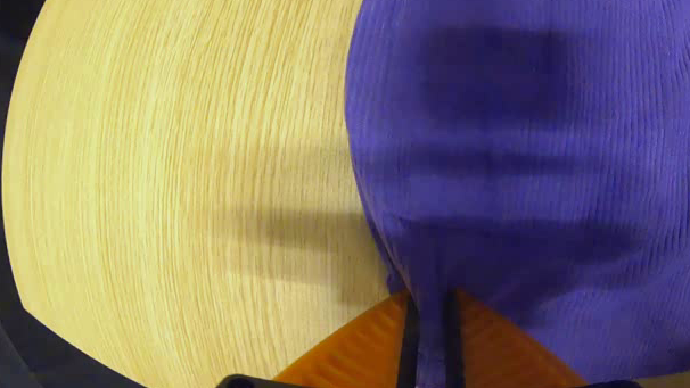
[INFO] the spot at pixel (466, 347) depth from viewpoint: 0.100 meters.
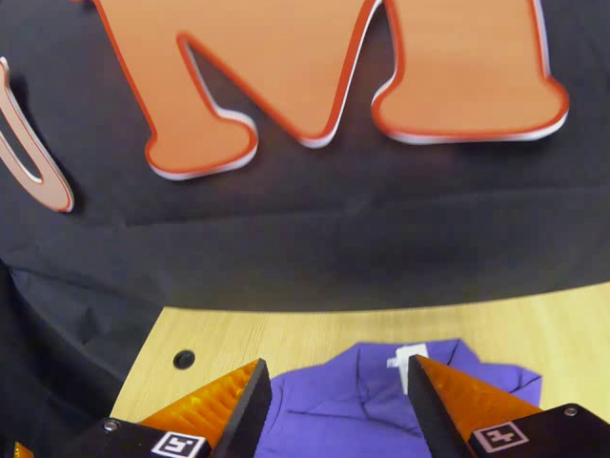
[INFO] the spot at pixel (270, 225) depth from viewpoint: 0.319 meters.
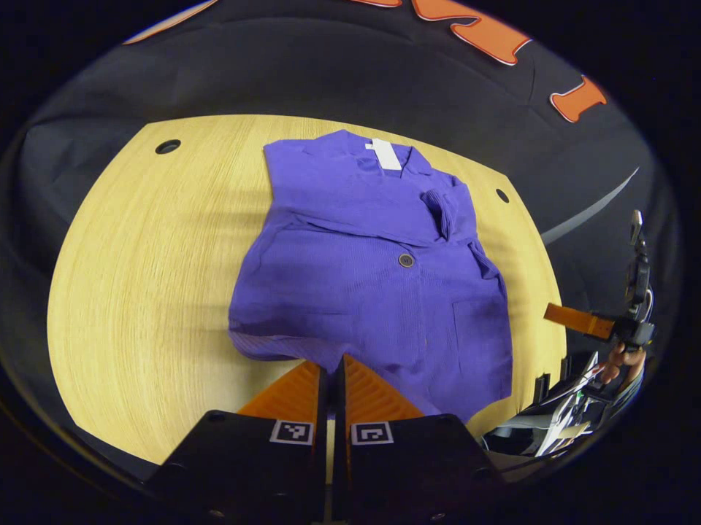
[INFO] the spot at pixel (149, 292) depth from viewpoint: 0.210 meters.
